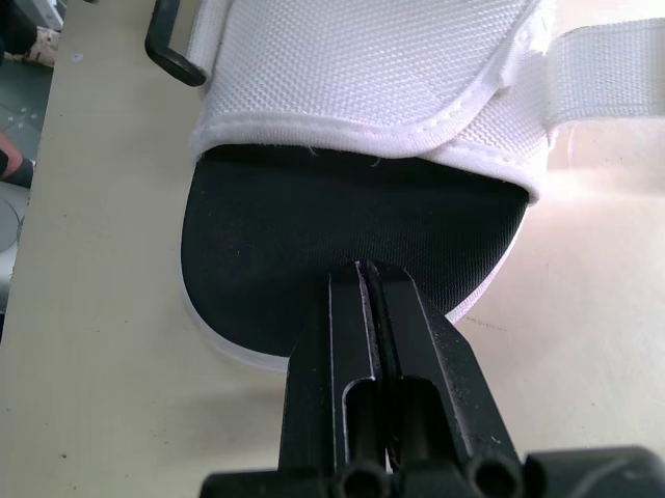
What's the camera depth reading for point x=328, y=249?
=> The camera is 10.2 cm from point x=328, y=249.
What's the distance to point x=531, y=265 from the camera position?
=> That's 11.9 cm.
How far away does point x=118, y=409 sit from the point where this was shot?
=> Estimated at 11.2 cm.
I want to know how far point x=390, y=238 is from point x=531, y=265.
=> Just about 4.8 cm.
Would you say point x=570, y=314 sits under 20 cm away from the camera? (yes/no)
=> yes
